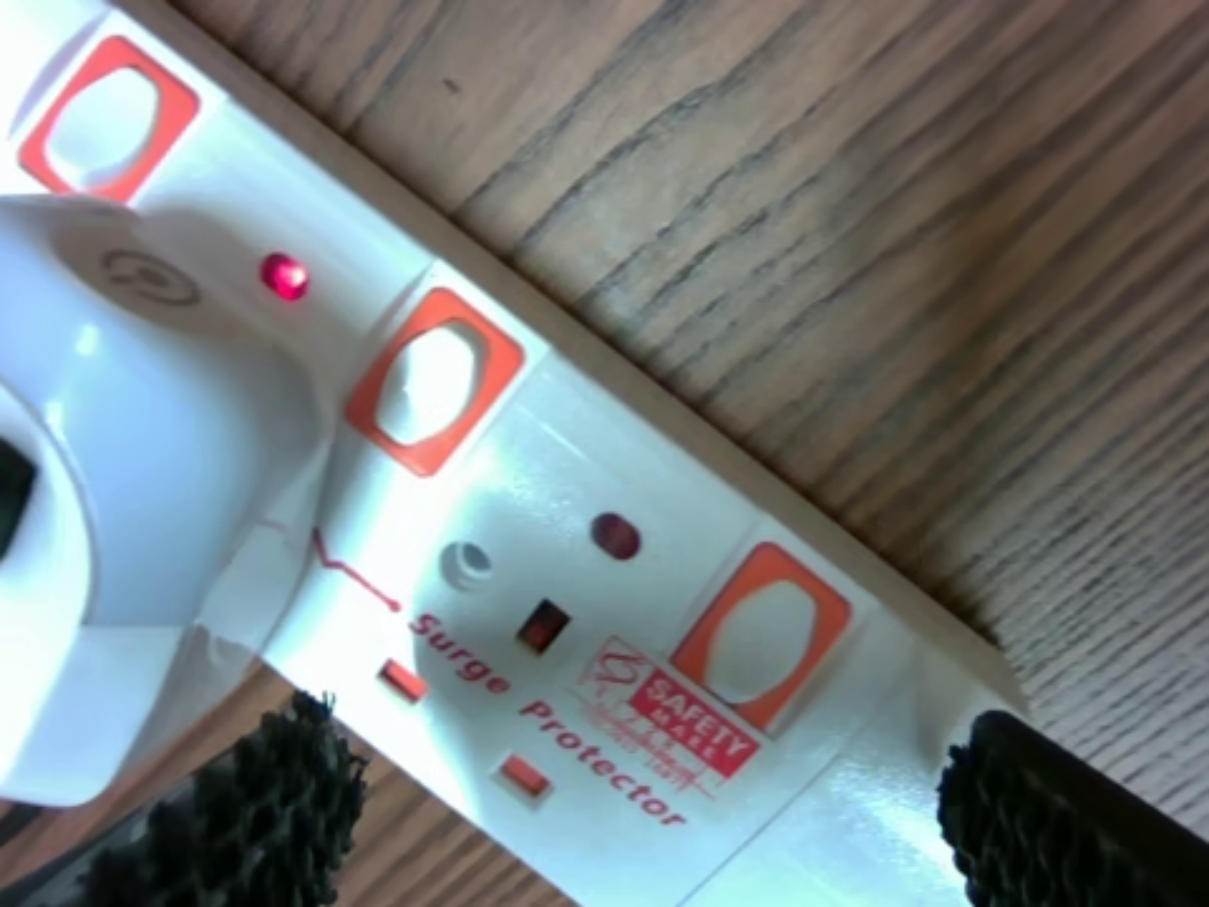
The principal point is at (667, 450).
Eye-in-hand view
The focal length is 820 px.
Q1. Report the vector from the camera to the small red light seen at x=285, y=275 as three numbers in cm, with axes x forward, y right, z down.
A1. [10.6, -5.0, -2.3]

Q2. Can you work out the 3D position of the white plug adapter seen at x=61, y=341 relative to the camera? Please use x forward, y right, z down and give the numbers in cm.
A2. [7.7, -5.7, -1.0]

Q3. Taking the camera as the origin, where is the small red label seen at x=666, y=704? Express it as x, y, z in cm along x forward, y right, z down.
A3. [10.9, 0.0, 3.4]

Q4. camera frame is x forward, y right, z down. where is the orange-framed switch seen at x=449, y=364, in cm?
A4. [10.7, -2.8, -1.1]

